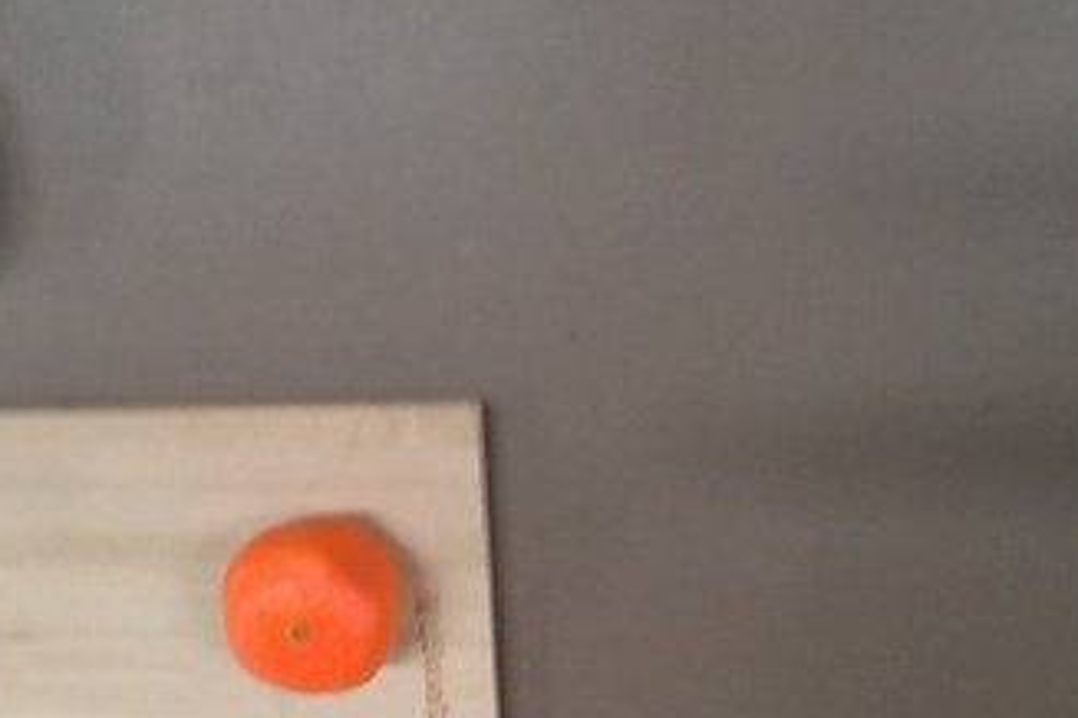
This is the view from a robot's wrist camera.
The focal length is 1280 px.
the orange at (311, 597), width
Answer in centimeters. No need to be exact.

7 centimeters

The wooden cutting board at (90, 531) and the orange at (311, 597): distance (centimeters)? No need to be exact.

13 centimeters

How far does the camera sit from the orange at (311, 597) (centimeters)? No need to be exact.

51 centimeters

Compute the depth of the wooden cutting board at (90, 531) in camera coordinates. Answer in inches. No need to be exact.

23 inches

